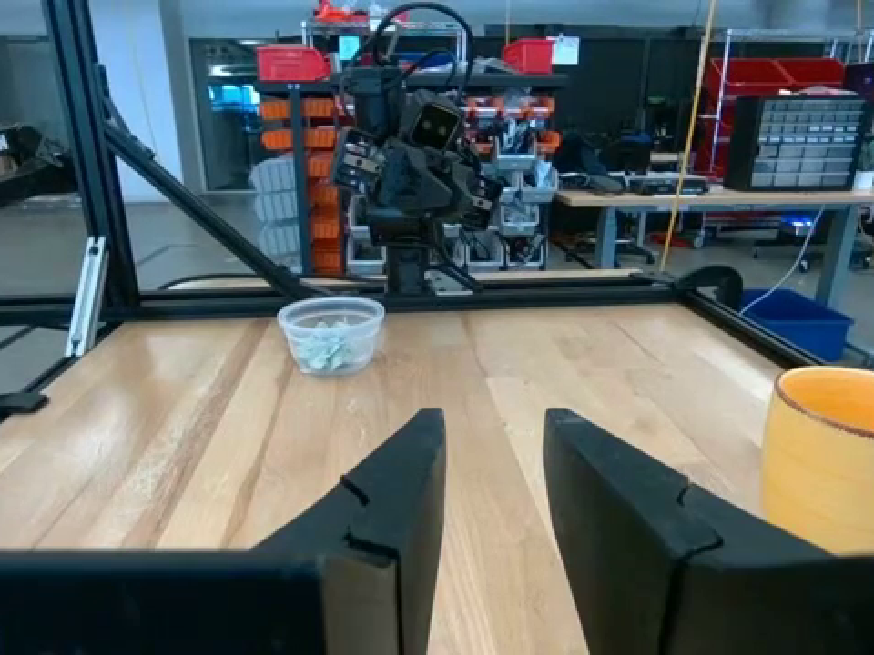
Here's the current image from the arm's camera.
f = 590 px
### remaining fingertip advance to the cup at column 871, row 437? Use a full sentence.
Measured along the approach axis, the fingertips are short of the cup at column 871, row 437 by 13.6 centimetres.

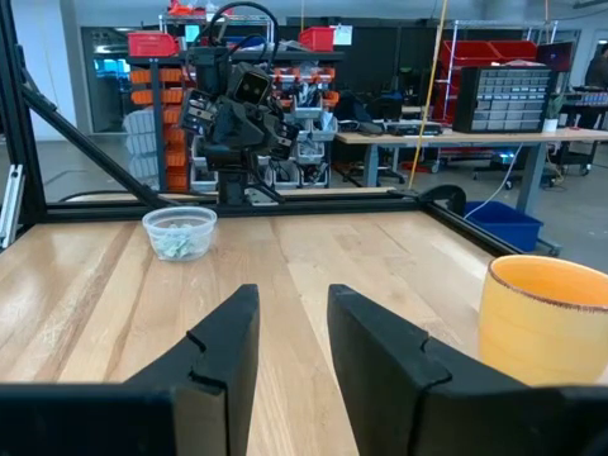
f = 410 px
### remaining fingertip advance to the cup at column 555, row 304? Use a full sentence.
Measured along the approach axis, the fingertips are short of the cup at column 555, row 304 by 13.6 centimetres.

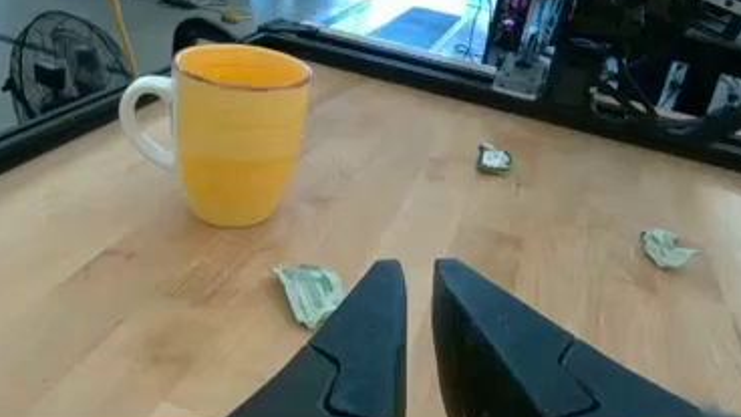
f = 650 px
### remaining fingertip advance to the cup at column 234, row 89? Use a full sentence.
Measured along the approach axis, the fingertips are short of the cup at column 234, row 89 by 27.1 centimetres.

